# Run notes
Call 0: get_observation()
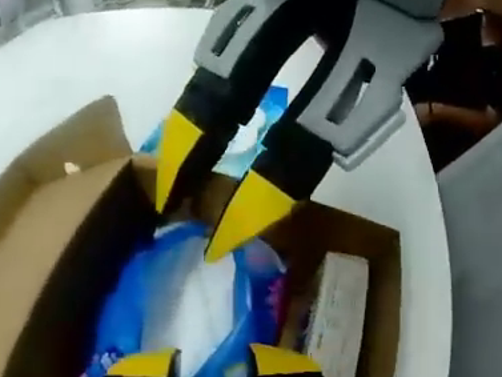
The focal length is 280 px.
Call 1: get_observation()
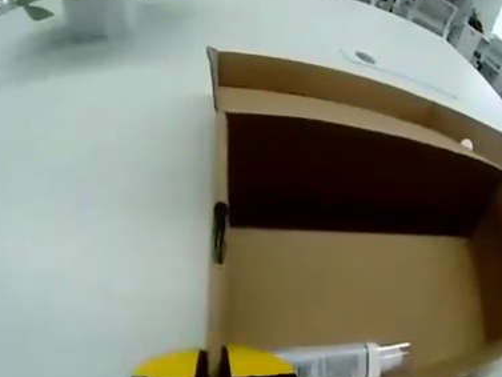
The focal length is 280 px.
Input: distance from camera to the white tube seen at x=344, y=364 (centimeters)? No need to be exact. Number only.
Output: 14
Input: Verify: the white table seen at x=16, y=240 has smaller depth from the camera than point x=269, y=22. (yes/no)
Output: Yes.
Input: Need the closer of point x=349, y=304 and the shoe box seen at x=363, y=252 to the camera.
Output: point x=349, y=304
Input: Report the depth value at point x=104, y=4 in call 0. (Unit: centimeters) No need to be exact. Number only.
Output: 334
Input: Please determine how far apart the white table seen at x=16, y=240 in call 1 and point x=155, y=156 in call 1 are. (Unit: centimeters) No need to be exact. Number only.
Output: 15
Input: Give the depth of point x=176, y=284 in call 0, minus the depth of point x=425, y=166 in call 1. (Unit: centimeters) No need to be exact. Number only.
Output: -6
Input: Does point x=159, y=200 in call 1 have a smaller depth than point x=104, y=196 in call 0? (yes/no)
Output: No.
